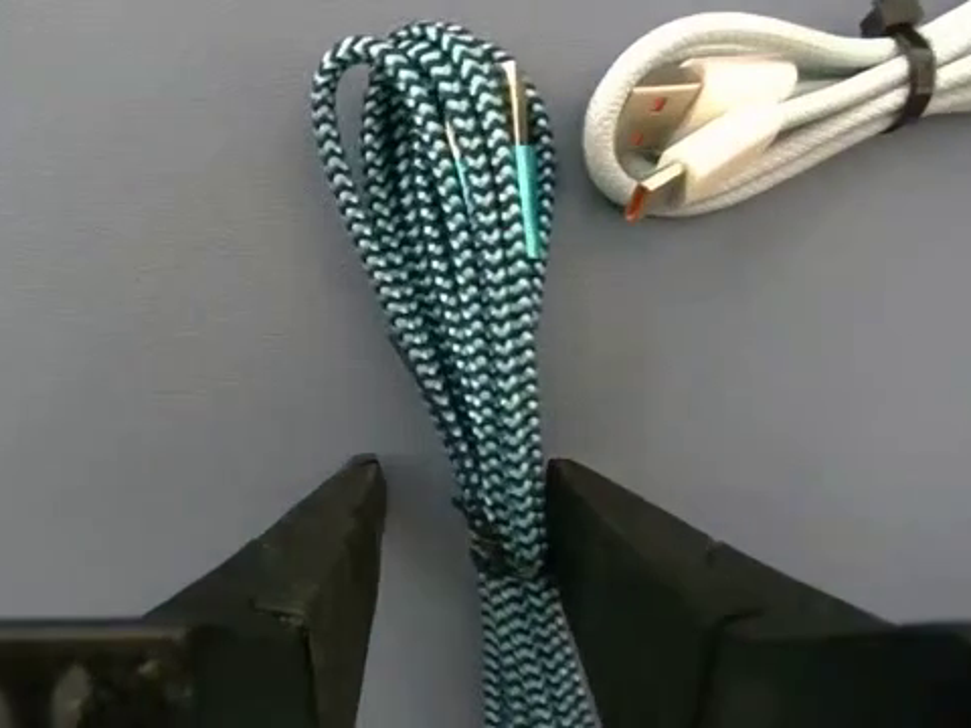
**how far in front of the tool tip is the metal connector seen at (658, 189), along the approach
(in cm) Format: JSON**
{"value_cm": 0.6}

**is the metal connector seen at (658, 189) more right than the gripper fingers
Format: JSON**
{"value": true}

